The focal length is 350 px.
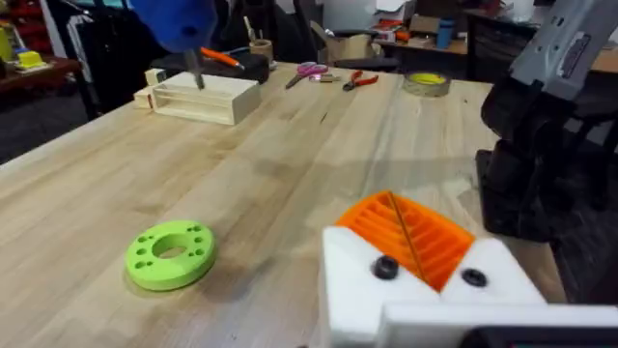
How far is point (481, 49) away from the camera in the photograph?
1.43 m

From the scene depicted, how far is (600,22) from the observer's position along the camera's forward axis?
328mm

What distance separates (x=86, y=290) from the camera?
0.35 metres

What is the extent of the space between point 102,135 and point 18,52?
1.17 metres

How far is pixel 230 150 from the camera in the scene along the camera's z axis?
58.5 cm

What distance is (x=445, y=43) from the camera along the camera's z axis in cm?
189.8

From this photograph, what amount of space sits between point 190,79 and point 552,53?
614 mm

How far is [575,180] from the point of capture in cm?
179.7

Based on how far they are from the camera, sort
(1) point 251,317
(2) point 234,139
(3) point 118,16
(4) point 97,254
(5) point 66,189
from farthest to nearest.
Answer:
1. (3) point 118,16
2. (2) point 234,139
3. (5) point 66,189
4. (4) point 97,254
5. (1) point 251,317

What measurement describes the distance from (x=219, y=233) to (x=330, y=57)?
1.31 meters

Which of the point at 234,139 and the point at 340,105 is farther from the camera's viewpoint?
the point at 340,105

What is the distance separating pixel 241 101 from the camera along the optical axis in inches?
26.44

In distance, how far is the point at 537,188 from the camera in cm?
40.3

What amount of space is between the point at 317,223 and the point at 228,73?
46.2 centimetres

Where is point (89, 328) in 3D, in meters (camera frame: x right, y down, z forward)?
(-0.192, 0.133, 0.311)

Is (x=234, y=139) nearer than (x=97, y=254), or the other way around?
(x=97, y=254)

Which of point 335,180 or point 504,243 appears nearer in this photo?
point 504,243

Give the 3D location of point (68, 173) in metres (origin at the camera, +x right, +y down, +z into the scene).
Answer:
(-0.355, -0.006, 0.523)

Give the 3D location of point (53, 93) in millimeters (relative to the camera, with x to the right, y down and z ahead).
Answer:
(-2232, -745, 3102)

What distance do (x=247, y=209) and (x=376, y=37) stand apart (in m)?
1.62

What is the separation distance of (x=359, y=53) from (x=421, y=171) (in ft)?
3.71

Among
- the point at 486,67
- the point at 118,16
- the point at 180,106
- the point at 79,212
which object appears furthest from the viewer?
the point at 118,16

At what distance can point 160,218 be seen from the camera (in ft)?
1.43
